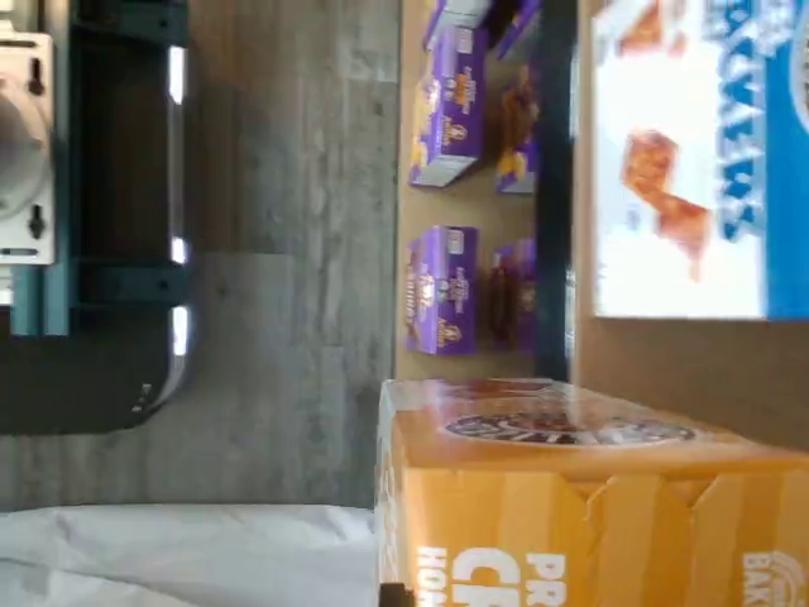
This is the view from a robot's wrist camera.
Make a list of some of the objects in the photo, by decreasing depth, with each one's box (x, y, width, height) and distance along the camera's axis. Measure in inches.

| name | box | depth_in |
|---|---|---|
| white plastic sheet | [0, 506, 375, 101] | 39.2 |
| purple box | [497, 0, 45, 63] | 37.8 |
| purple box | [496, 66, 44, 127] | 36.7 |
| purple box | [514, 239, 23, 113] | 35.1 |
| purple box | [410, 28, 78, 159] | 32.3 |
| purple box | [416, 226, 62, 129] | 32.0 |
| blue and white box | [593, 0, 216, 320] | 10.6 |

